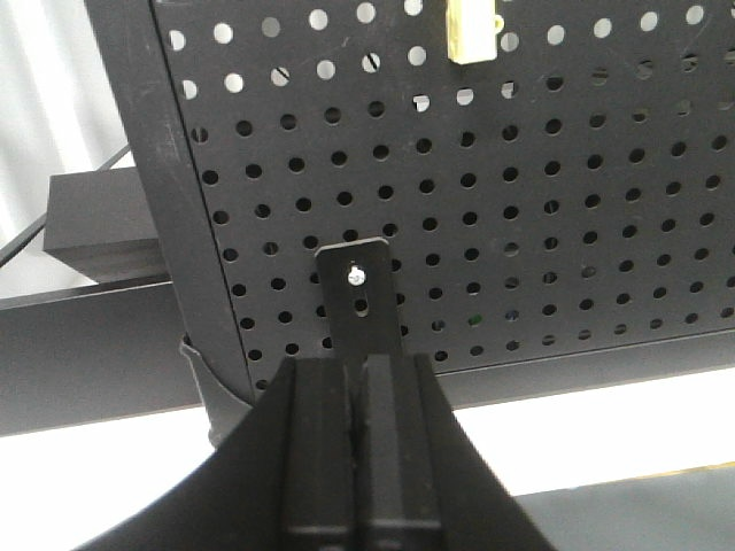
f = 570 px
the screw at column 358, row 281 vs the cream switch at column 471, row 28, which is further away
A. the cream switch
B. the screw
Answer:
B. the screw
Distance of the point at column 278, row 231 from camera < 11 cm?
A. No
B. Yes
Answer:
A. No
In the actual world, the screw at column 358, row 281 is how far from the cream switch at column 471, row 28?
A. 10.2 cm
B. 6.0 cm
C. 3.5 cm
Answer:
A. 10.2 cm
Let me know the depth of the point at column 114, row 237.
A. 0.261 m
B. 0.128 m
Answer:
A. 0.261 m
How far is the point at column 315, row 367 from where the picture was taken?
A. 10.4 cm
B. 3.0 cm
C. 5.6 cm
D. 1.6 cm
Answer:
A. 10.4 cm
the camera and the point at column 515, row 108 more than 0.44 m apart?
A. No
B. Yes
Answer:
A. No
